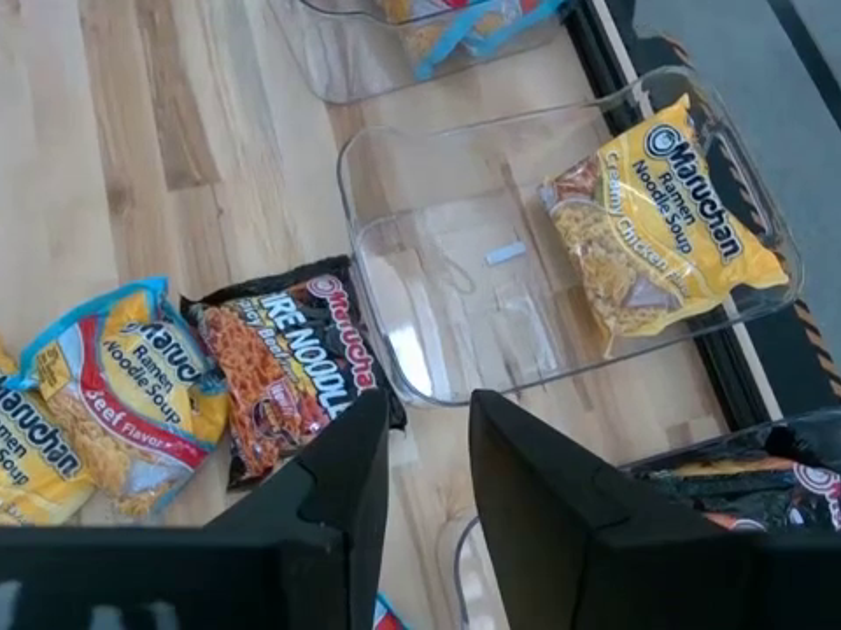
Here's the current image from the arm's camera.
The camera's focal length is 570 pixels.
[request] If a card slides sideways across the lens and the black-red packet seen at 279,366 is still visible after the blue-pink packet seen at 127,394 is hidden, which side did the card come from, right or left?
[reply] Left.
[request] From the camera's spot, on which side of the blue-pink packet seen at 127,394 should I tell someone to look for the black-red packet seen at 279,366, left or right?
[reply] Right.
